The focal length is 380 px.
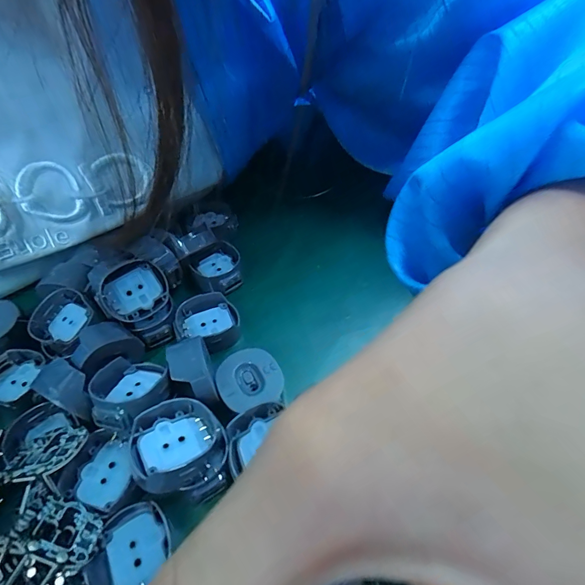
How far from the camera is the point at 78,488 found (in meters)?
0.129

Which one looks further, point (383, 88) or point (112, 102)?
point (383, 88)

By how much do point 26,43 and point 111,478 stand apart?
0.506ft

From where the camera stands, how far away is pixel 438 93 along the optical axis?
172 millimetres

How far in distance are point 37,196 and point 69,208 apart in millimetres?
12

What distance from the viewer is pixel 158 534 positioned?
0.389 ft

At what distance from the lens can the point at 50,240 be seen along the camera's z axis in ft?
0.582

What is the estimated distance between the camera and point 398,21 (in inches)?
6.47

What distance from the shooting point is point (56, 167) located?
15.8 cm

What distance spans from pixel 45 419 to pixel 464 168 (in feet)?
0.552

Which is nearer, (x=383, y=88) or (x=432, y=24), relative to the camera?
(x=432, y=24)

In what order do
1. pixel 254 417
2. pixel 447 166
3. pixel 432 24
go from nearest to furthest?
pixel 447 166 < pixel 254 417 < pixel 432 24

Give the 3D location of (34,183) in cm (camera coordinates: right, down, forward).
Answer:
(-10.9, -4.6, 16.0)

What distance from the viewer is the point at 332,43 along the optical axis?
0.590 feet

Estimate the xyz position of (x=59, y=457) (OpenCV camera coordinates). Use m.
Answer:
(-0.075, 0.053, 0.121)

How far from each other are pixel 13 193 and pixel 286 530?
176mm

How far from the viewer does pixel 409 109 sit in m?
0.180

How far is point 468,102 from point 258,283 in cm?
12.7

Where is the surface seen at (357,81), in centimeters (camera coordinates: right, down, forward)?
(3.2, -10.5, 18.7)

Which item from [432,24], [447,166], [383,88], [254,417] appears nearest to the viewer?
[447,166]

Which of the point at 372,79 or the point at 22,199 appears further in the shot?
the point at 372,79

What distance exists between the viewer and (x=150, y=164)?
6.52 inches
